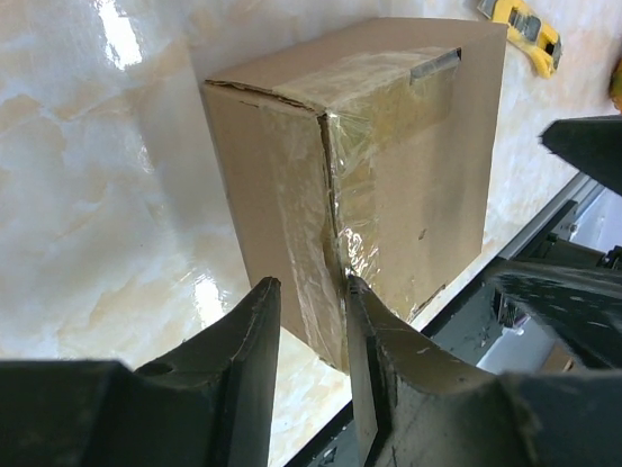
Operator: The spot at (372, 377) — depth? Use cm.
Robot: 7.9 cm
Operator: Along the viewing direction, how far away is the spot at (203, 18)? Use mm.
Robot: 144 mm
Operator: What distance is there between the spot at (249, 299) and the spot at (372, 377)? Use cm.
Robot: 5.0 cm
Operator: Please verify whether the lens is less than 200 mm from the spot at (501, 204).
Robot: no
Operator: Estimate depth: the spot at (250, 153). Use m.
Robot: 0.149 m
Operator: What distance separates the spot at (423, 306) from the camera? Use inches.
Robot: 7.8 in
